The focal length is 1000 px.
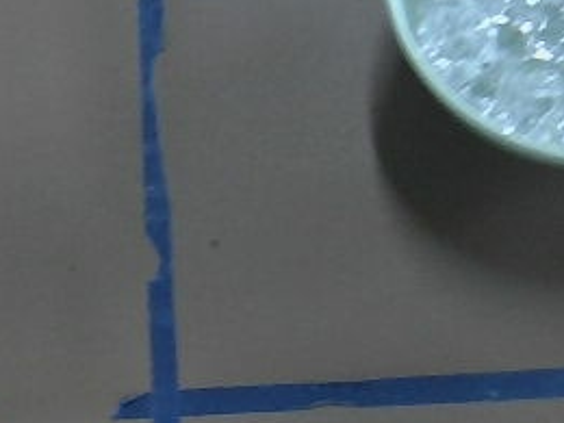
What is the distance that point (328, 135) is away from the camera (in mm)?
369

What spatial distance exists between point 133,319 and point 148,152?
6.3 cm

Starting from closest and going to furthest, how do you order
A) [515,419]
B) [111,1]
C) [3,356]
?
[515,419]
[3,356]
[111,1]

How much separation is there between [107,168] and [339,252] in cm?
9.3

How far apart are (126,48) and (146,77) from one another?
0.014 metres

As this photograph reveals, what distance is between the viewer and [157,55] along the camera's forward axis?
1.260ft

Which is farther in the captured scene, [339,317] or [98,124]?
[98,124]

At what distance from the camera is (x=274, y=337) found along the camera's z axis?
35.5 centimetres

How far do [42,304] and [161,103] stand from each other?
0.288ft

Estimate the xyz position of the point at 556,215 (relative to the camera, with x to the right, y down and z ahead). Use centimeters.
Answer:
(9.3, 0.2, 35.3)

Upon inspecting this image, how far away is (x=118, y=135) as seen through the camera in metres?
0.379

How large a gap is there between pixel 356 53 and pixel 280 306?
96 millimetres

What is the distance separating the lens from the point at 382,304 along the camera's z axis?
13.92 inches

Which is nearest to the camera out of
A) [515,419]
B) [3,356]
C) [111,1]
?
[515,419]

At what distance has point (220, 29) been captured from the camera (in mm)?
383

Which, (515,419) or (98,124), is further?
(98,124)

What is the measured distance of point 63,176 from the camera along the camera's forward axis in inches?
14.87

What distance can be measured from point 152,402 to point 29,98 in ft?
0.417

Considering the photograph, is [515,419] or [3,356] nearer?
[515,419]

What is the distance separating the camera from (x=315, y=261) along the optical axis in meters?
0.360

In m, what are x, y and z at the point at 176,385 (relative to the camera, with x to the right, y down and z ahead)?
(-0.038, 0.062, 0.355)

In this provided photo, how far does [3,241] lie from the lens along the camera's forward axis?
1.229ft

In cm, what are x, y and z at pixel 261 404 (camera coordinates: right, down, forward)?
(-0.7, 6.8, 35.0)
